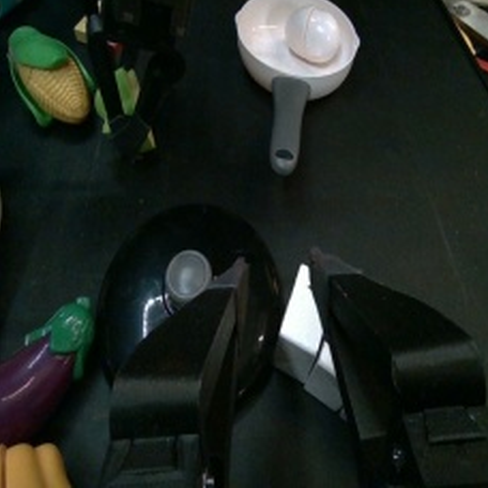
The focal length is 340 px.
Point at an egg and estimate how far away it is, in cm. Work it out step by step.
Pixel: (296, 37)
Endpoints: (287, 36), (339, 36)
Size in pixels = 339 − 287 = 52 px
Physical size ≈ 5.0 cm
Depth = focal length × physical size / size in pixels = 340 × 5.0 / 52 = 32.7 cm
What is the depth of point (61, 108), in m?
0.269
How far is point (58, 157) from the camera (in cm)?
27.5
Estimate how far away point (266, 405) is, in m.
0.202
